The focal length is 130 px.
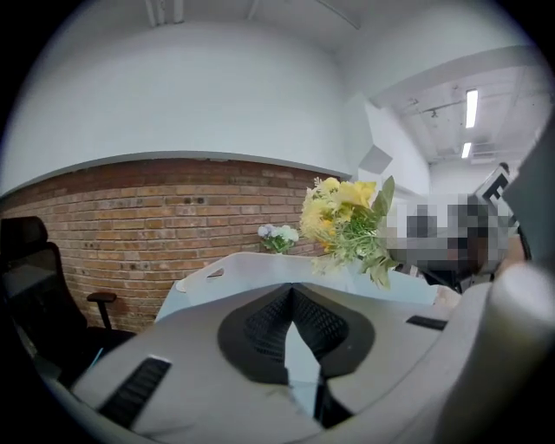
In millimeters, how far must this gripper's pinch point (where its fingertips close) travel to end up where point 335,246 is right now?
97

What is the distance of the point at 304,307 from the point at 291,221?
2.643ft

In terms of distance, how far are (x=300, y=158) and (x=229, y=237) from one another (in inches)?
24.58

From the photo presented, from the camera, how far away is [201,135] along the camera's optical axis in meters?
0.498

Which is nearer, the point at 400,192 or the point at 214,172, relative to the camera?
the point at 214,172

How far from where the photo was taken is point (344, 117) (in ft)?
3.020

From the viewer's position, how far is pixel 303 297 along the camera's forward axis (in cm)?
8.2

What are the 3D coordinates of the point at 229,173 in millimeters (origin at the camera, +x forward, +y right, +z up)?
(684, -316, 263)

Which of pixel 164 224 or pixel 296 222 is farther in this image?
pixel 296 222

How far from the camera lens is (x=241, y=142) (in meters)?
0.585

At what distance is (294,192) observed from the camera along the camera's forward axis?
879mm

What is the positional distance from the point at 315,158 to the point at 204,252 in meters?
0.879

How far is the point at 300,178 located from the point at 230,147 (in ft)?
1.653

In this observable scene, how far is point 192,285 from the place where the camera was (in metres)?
0.235

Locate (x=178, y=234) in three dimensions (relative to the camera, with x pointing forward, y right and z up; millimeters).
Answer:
(578, -569, -82)

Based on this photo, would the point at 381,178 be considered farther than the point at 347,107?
Yes

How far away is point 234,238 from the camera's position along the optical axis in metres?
0.718

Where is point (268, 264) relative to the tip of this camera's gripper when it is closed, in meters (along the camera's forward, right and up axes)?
(0.304, -0.063, -0.095)

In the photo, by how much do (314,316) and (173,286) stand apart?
2.616 feet

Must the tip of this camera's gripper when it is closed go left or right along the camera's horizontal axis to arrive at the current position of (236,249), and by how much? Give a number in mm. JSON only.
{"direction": "left", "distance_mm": 293}

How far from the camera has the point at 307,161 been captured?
759mm

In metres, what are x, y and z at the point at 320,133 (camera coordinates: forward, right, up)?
(0.795, 0.246, 0.601)

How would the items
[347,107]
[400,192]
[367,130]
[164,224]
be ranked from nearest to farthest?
[164,224]
[367,130]
[347,107]
[400,192]

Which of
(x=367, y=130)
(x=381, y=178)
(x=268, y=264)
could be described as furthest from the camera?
(x=381, y=178)

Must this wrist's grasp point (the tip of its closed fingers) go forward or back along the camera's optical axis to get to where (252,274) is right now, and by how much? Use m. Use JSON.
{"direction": "forward", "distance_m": 0.312}

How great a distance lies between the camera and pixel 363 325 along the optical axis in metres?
0.042
